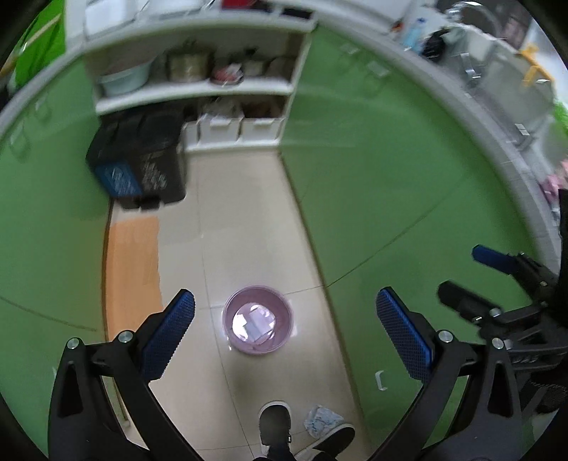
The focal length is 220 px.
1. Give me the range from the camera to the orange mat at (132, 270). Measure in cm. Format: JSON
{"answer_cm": 74.9}
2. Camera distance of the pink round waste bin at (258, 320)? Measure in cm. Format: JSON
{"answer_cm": 75.7}
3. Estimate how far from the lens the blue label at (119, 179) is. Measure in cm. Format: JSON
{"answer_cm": 68.3}
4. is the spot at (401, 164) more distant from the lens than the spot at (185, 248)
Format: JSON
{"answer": false}
